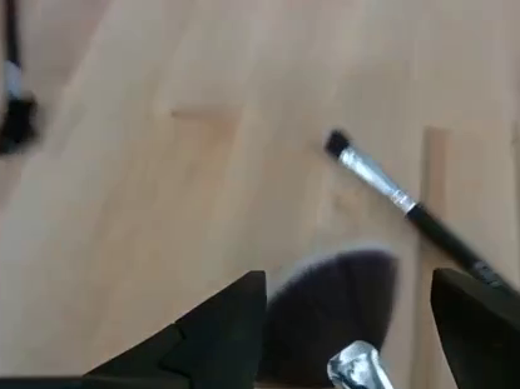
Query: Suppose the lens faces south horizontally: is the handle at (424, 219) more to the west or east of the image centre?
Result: West.
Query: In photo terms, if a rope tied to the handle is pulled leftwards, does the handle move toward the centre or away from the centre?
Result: Toward the centre.
